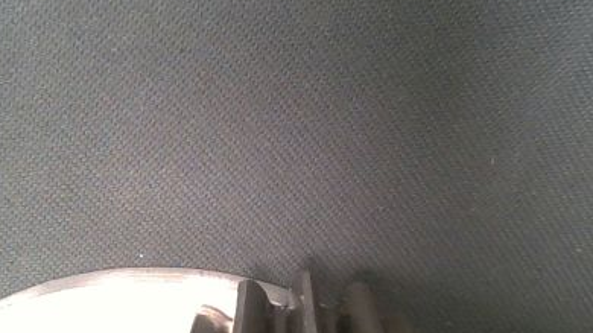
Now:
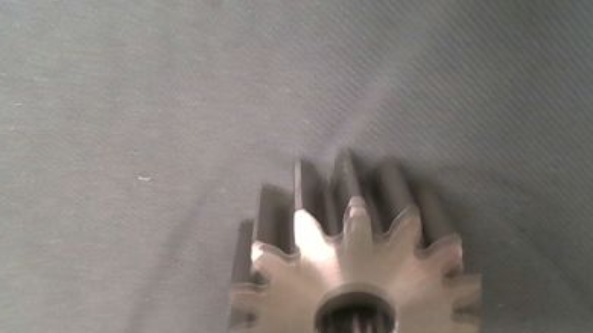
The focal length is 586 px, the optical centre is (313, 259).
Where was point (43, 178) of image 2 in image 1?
out of view
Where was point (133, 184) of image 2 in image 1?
out of view
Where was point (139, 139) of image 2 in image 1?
out of view
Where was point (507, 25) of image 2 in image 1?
out of view
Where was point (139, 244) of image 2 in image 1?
out of view
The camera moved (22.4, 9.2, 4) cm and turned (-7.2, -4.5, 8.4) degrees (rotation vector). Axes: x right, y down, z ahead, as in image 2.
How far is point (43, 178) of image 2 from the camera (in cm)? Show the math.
Same point in image 1: out of view, so can't triangulate
Depth ≈ 12.8 cm
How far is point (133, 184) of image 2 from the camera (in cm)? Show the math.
Same point in image 1: out of view, so can't triangulate
Depth ≈ 13.0 cm
